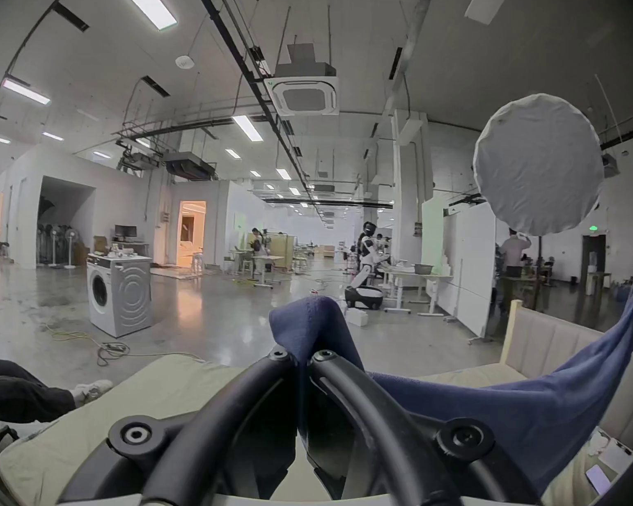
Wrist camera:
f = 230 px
Prompt: The spot at 150,173 — depth? Measure in feet.
Response: 20.6 ft.

Prompt: The spot at 469,276 — depth? Measure in feet.
Response: 10.1 ft.

Prompt: The spot at 482,349 — depth? Measure in feet.
Response: 7.1 ft.

Prompt: The spot at 375,360 — depth? Measure in feet.
Response: 7.4 ft.

